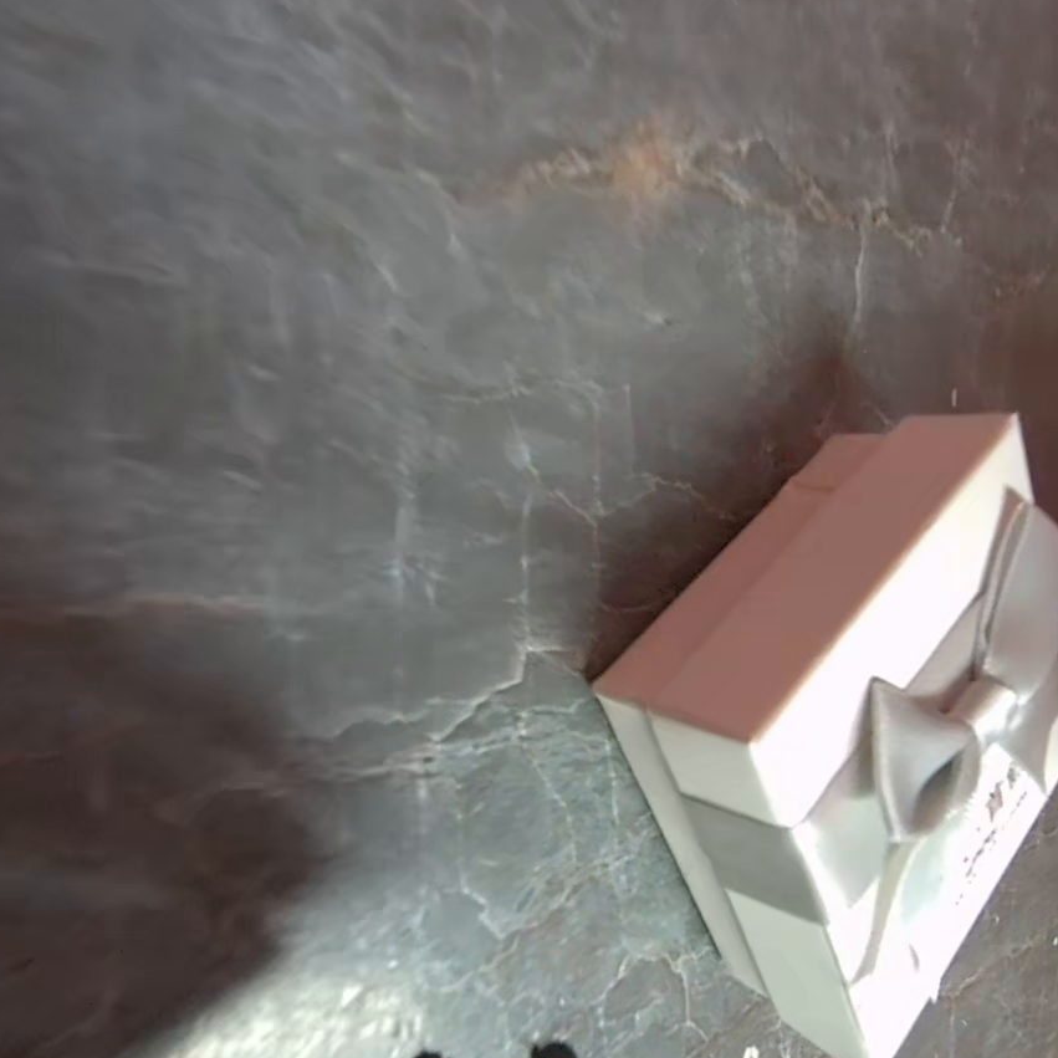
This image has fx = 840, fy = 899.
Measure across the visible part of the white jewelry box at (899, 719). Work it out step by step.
Actual size ≈ 7.1 cm
Edge pixels: (724, 550), (1023, 838)
Apparent size = √((1023 - 724)² + (838 - 550)²) = 415 px
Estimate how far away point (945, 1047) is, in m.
0.235
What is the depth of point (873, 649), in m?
0.117
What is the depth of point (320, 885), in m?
0.109
